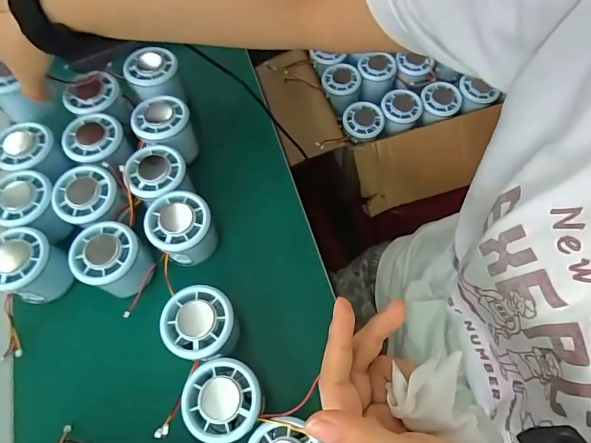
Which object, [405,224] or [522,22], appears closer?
[522,22]

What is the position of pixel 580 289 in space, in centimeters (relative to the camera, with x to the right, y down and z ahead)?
(16.1, 3.9, 22.9)

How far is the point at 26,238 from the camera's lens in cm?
35.6

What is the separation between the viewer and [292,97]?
603 millimetres

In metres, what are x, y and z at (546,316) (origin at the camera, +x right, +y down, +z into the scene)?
(0.159, 0.060, 0.257)

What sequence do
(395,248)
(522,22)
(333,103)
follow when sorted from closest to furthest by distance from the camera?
1. (522,22)
2. (395,248)
3. (333,103)

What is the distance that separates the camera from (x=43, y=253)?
35.3cm

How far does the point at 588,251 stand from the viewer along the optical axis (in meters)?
0.219

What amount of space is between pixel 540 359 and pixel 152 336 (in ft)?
1.130

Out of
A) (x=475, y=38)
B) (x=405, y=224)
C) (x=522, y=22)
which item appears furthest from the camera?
(x=405, y=224)

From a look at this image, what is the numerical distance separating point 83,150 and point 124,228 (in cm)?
10.0

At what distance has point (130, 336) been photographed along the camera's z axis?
40.6cm

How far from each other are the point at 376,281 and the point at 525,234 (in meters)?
0.292

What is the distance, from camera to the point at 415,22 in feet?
0.837

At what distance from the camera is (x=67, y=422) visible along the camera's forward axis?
345 millimetres

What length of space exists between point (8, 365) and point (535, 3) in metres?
0.479

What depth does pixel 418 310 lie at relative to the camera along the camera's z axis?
450mm

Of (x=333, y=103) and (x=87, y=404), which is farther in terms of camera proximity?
(x=333, y=103)

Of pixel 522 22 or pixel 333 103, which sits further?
pixel 333 103

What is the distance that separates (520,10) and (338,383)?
218mm

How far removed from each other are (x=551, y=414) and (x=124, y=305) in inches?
14.94

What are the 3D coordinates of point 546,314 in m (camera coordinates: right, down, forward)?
(0.159, 0.059, 0.256)

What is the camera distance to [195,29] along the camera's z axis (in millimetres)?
324
